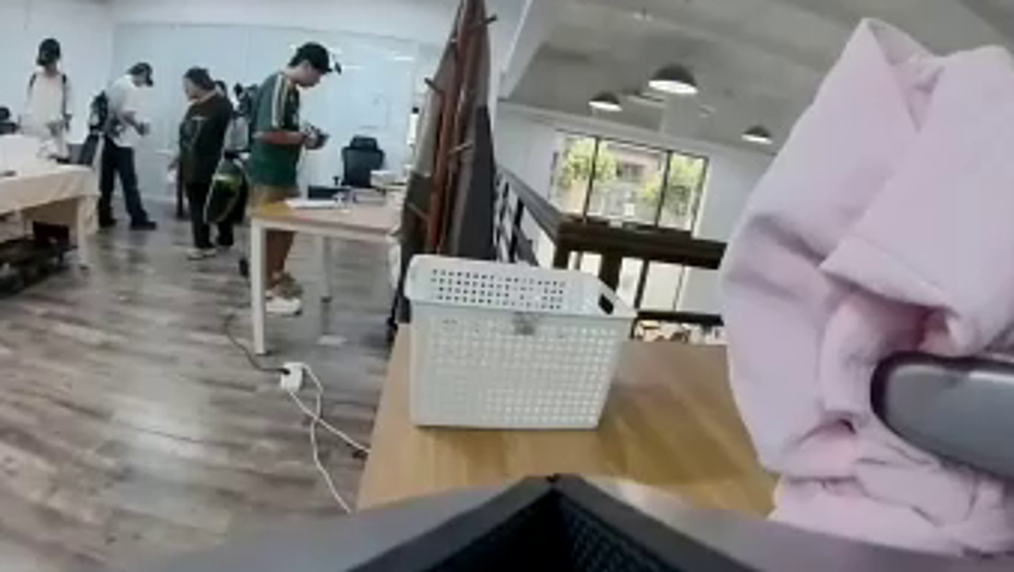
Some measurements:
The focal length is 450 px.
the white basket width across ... 30.3 cm.
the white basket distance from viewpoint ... 63.1 cm.
